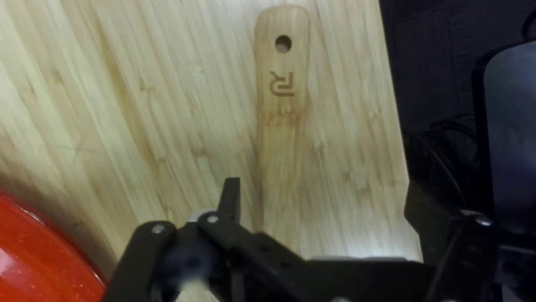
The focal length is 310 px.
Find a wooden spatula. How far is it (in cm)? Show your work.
Location: (281, 138)
Opposite edges: (256, 127), (305, 127)
Size in the image = 305 − 256 = 49 px
Physical size ≈ 2.4 cm
Depth = focal length × physical size / size in the image = 310 × 2.4 / 49 = 15.2 cm
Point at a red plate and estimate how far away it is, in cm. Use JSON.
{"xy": [42, 260], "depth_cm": 16.6}
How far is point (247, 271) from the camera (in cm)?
9.1
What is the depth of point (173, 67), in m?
0.15
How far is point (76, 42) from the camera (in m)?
0.15
